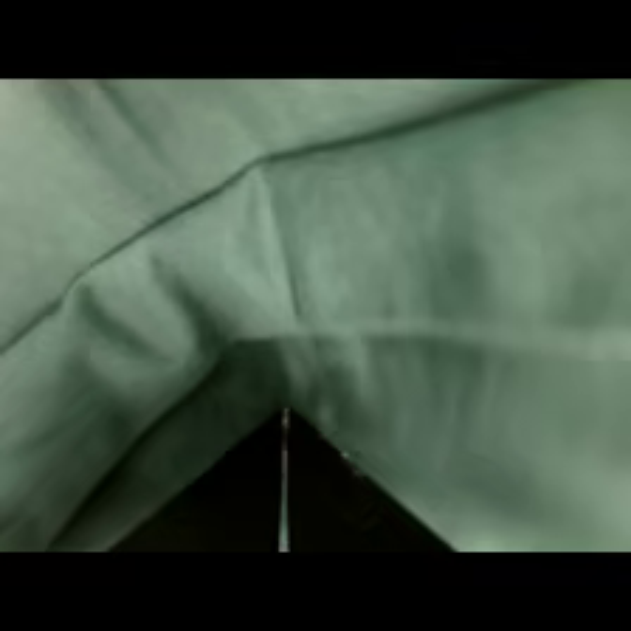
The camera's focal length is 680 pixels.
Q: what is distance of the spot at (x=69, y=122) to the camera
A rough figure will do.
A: 5 inches
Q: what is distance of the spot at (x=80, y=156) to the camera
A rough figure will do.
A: 6 inches
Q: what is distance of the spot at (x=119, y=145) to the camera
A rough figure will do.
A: 6 inches
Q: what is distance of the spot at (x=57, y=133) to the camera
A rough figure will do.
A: 5 inches
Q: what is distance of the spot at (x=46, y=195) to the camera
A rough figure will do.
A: 5 inches
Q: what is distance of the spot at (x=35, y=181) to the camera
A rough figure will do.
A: 5 inches
